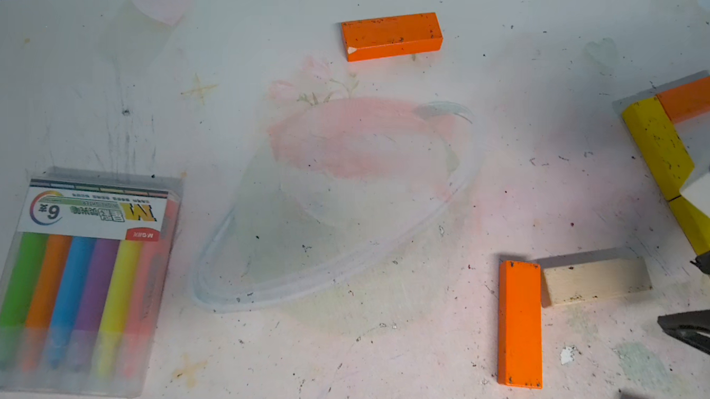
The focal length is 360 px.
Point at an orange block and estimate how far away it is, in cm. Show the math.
Location: (377, 38)
Endpoints: (344, 42), (440, 30)
Span in the image = √((440 - 344)² + (42 - 30)²) = 97 px
True span ≈ 8.8 cm
Distance = focal length × true span / span in the image = 360 × 8.8 / 97 = 32.7 cm
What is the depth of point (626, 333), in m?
0.289
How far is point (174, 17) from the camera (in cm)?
32.4
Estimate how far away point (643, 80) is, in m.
0.351
